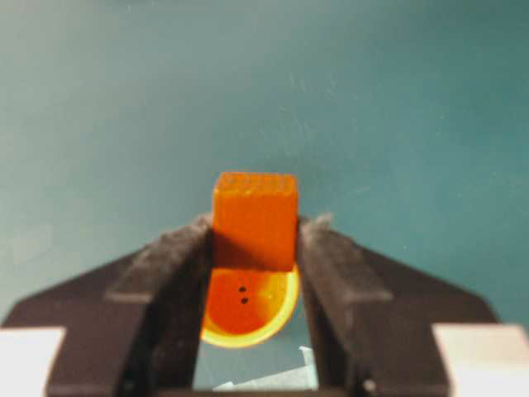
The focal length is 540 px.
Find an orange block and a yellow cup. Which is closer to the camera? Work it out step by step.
Orange block: pixel (254, 220), depth ~ 13.7 cm
Yellow cup: pixel (247, 310), depth ~ 25.5 cm
Comparison: 13.7 < 25.5
Closer to the camera: orange block
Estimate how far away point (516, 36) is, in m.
0.33
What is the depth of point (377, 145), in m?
0.32
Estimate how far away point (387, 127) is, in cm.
32.3
